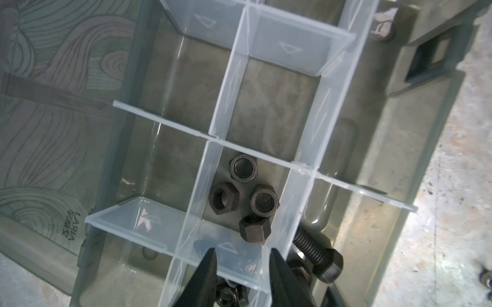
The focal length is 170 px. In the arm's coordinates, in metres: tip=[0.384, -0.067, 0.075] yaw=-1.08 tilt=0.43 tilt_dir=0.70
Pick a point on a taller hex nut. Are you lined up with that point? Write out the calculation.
Taller hex nut: pixel (224, 193)
Where the gripper would land: (249, 218)
Error right in the picture ≈ -0.023 m
Error up in the picture ≈ 0.017 m
Picture right, in the arm's axes = (cos(yaw), sin(yaw)) = (cos(-1.08), sin(-1.08)) = (0.471, -0.882)
Picture up, in the arm's axes = (-sin(yaw), cos(yaw)) = (0.882, 0.471)
Move = error right · picture right + error up · picture up = -0.023 · (0.471, -0.882) + 0.017 · (0.882, 0.471) = (0.004, 0.028) m
Target = tip + move = (0.384, -0.067) + (0.004, 0.028) = (0.388, -0.039) m
Length of the move = √(0.004² + 0.028²) = 0.028 m
Lined up (within 0.02 m)? 0.028 ≥ 0.02, so no
